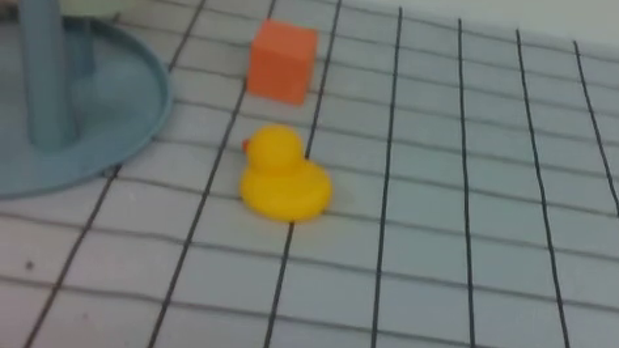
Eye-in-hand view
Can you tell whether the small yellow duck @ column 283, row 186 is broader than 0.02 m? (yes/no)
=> yes
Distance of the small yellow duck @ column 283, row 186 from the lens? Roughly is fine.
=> about 15 in
